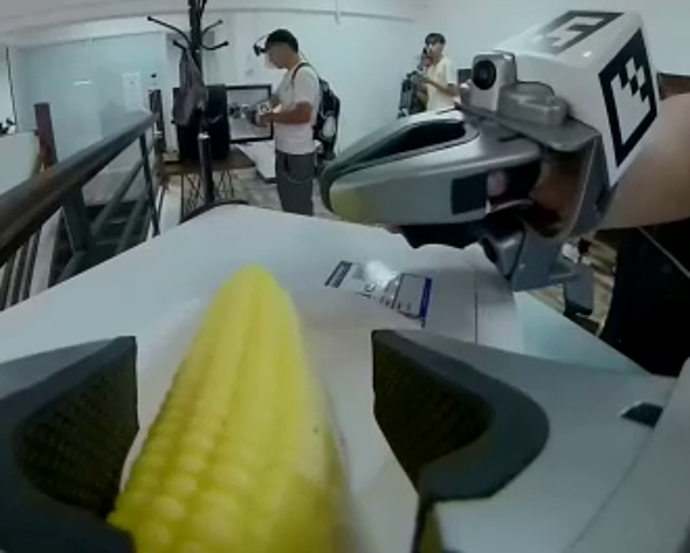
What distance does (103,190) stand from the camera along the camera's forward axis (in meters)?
3.091

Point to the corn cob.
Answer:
[222, 489]

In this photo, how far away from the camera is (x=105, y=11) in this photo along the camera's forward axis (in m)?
1.849

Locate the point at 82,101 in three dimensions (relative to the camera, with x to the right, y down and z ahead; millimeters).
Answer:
(-3731, -2362, 2995)

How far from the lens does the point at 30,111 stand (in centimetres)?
266.7

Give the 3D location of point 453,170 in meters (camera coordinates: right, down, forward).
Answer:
(0.051, -0.046, 0.142)

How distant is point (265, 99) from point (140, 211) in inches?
54.01

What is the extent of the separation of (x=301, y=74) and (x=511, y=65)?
1613mm

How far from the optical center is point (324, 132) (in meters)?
1.822

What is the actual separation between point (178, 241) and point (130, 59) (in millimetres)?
4880

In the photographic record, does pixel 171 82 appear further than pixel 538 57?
Yes

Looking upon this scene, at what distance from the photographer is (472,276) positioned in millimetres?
239

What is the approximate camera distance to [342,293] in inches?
8.50

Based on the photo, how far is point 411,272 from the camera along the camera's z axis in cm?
24.1

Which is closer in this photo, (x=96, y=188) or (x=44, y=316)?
(x=44, y=316)

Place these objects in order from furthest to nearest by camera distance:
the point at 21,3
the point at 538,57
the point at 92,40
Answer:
the point at 92,40 > the point at 21,3 > the point at 538,57

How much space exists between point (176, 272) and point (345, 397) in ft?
0.520

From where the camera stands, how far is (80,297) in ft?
0.597
